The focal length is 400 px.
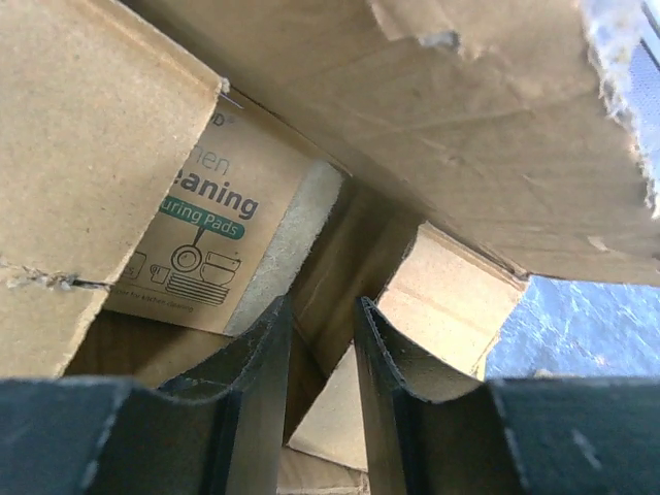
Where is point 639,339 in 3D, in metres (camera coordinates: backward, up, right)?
(-0.476, -0.109, 0.372)

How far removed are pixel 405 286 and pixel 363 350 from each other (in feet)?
0.15

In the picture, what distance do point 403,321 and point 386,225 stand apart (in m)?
0.04

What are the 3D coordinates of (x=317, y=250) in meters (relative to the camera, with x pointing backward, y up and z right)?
(-0.194, -0.001, -0.005)

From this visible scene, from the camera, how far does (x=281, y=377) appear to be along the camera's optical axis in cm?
11.5

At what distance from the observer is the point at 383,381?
3.06 inches

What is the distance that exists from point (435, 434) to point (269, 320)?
0.240ft

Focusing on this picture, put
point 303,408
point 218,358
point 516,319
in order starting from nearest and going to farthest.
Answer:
1. point 218,358
2. point 303,408
3. point 516,319

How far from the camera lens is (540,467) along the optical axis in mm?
30

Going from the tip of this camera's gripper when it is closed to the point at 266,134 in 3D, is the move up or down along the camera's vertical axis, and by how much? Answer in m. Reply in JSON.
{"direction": "up", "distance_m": 0.065}

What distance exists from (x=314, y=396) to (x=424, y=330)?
50 millimetres

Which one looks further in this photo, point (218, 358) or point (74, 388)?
point (218, 358)

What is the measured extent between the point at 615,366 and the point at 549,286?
13.0cm

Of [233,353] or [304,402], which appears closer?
[233,353]

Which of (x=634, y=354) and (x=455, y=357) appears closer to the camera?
(x=455, y=357)

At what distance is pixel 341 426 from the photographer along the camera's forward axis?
155mm

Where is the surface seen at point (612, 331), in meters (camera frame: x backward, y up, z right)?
(-0.453, -0.094, 0.322)

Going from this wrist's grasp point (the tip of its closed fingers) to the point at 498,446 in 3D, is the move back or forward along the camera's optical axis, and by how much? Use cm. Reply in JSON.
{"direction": "back", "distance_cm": 11.4}

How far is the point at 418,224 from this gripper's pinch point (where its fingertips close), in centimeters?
4.6

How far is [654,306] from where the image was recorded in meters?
0.51

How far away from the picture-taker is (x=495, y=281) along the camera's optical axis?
167 millimetres

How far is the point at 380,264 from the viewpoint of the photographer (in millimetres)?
158

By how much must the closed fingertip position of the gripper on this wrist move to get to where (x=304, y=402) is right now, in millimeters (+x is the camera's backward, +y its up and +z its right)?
(-2, -37, -7)

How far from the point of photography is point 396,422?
2.46 inches

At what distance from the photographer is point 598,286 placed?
459 mm

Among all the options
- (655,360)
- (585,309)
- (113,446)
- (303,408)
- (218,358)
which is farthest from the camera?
(655,360)

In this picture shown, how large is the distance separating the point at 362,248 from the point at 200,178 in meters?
0.07
